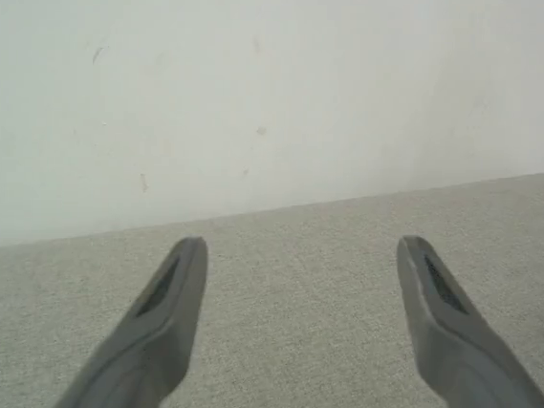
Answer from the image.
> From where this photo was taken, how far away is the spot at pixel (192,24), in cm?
44.3 centimetres.
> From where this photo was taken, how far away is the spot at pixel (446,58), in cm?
54.6 centimetres.
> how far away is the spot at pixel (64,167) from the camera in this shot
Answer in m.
0.468 metres.
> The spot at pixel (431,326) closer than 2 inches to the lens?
Nope.
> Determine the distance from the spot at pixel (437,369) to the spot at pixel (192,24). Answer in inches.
16.7 inches.
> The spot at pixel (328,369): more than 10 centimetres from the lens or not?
Yep.
